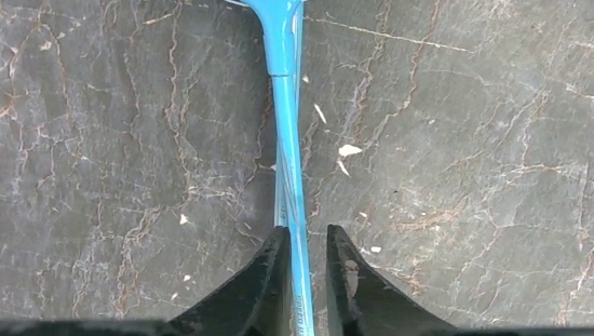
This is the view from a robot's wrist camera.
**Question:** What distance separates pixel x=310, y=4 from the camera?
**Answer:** Around 0.158 m.

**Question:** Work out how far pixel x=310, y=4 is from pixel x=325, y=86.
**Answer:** Around 0.028 m.

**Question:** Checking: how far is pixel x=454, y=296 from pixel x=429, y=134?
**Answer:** Around 0.071 m.

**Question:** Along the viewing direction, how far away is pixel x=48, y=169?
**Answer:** Around 0.181 m.

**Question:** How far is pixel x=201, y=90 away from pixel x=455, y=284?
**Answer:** Around 0.126 m.

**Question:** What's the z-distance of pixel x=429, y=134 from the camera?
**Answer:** Around 0.170 m.

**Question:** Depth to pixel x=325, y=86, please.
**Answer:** Around 0.166 m.

